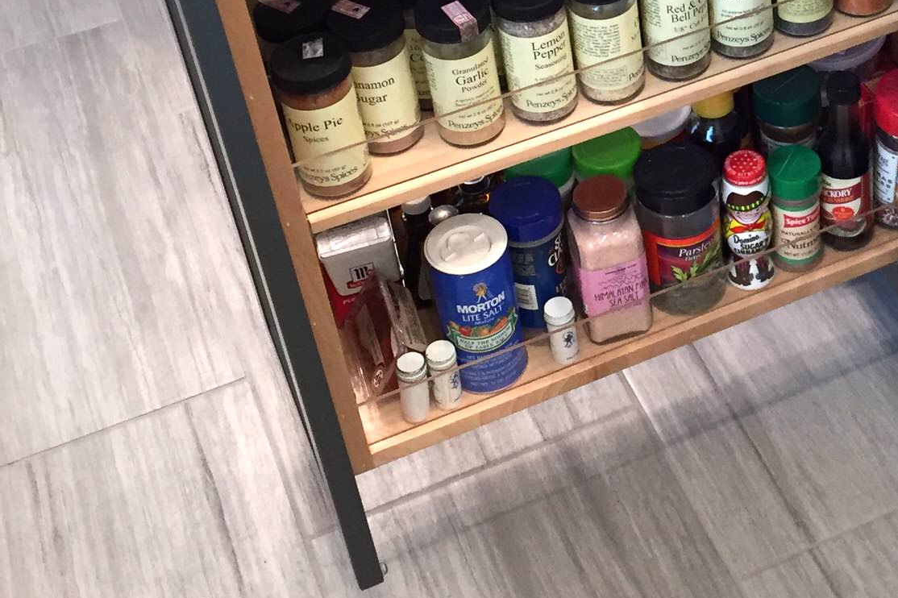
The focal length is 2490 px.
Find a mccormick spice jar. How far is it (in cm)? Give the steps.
Position in the image: (679, 226)
Endpoints: (671, 143), (690, 313)
Size in pixels = √((690 - 671)² + (313 - 143)²) = 171 px
Actual size ≈ 12.7 cm
Distance from the camera = focal length × actual size / size in pixels = 2490 × 12.7 / 171 = 184.9 cm
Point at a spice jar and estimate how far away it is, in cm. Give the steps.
Position in the image: (609, 261)
Endpoints: (597, 178), (616, 342)
Size in pixels = √((616 - 597)² + (342 - 178)²) = 165 px
Actual size ≈ 12.0 cm
Distance from the camera = focal length × actual size / size in pixels = 2490 × 12.0 / 165 = 181.1 cm
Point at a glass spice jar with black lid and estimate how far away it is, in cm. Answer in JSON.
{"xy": [673, 1], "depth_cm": 170.9}
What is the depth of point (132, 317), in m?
2.07
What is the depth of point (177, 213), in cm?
217.4
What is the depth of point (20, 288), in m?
2.10
